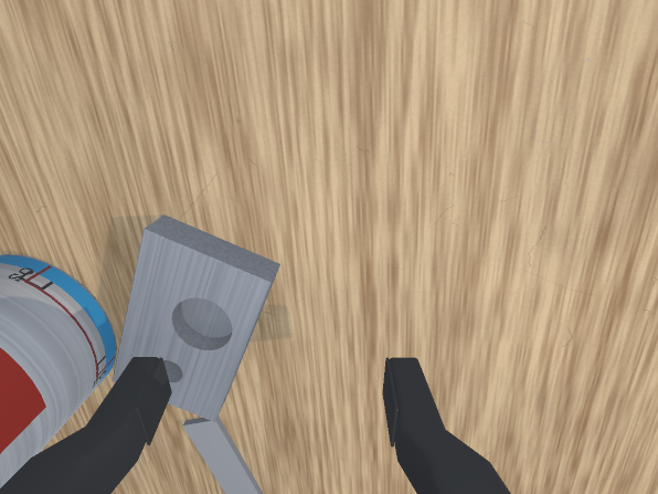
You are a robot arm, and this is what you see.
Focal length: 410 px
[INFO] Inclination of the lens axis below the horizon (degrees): 66
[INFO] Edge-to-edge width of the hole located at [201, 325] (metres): 0.022
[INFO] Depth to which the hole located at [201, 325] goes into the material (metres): 0.008
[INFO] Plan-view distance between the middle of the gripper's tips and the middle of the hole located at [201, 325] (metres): 0.032
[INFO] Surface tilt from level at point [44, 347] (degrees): 90
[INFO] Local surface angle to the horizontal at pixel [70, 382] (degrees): 90
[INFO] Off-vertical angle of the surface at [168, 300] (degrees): 90
